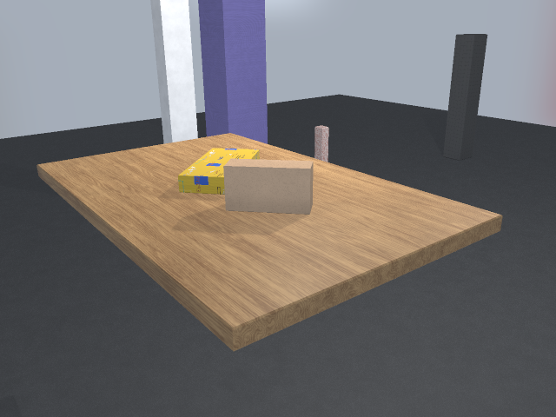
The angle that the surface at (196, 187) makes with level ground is 90 degrees.
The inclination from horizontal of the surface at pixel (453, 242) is 90 degrees.
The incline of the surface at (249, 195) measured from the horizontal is 90 degrees.
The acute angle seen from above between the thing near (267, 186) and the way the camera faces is 81 degrees.
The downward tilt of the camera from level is 21 degrees.
